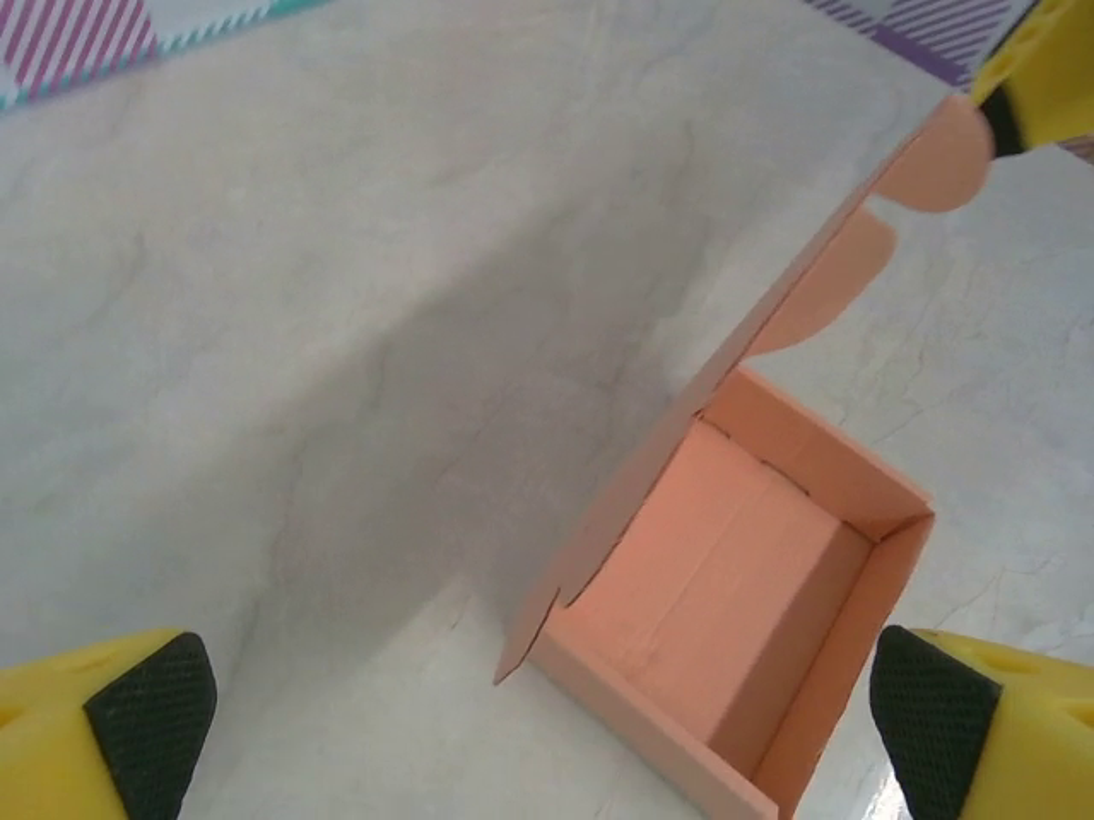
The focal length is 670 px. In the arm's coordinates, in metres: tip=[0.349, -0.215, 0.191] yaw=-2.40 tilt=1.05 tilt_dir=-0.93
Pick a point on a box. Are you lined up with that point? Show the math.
Box: at (711, 607)
Where the gripper would land, going straight down: (463, 783)
Error right in the image ≈ 0.101 m
Error up in the image ≈ 0.066 m
Image right, in the arm's axes = (cos(yaw), sin(yaw)) = (cos(-2.40), sin(-2.40)) = (-0.737, -0.675)
Image up, in the arm's axes = (-sin(yaw), cos(yaw)) = (0.675, -0.737)
Move = error right × image right + error up × image up = 0.101 × (-0.737, -0.675) + 0.066 × (0.675, -0.737) = (-0.030, -0.117) m
Target = tip + move = (0.349, -0.215) + (-0.030, -0.117) = (0.319, -0.332) m
Length of the move = √((-0.030)² + (-0.117)²) = 0.121 m
Lined up (within 0.02 m)? 0.121 ≥ 0.02, so no
